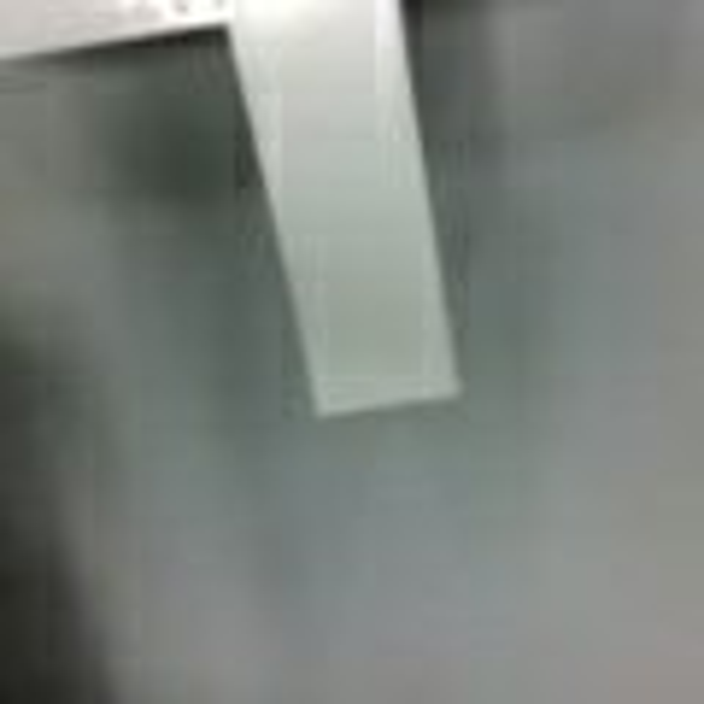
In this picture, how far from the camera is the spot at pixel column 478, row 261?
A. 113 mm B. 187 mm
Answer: B.
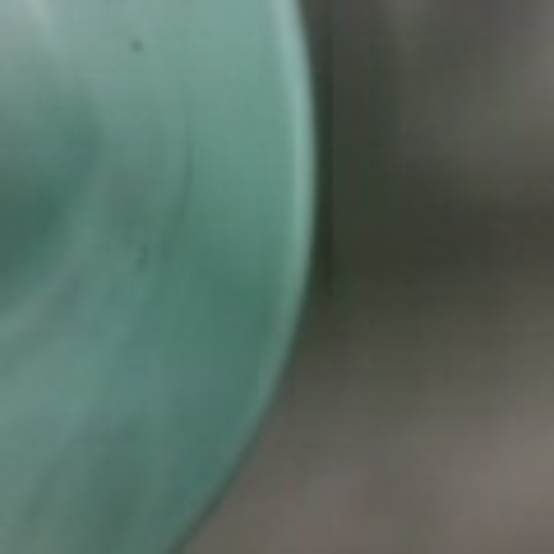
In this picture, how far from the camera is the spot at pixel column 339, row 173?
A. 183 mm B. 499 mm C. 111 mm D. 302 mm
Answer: C.
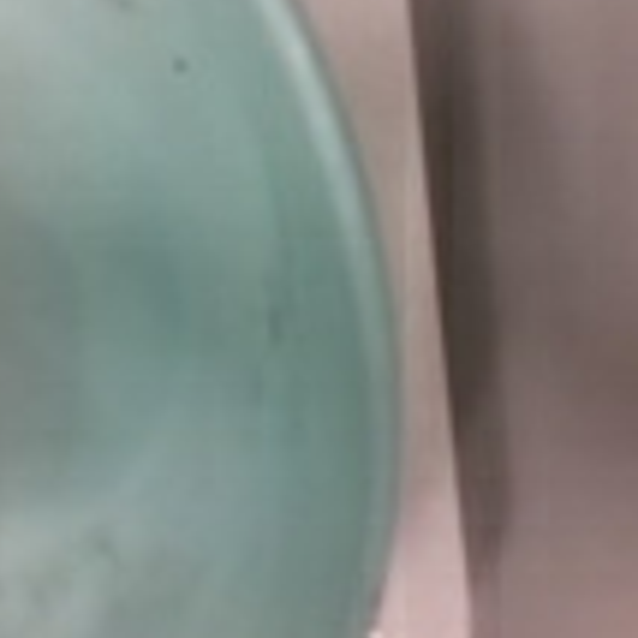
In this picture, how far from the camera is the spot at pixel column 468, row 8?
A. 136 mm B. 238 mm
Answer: A.
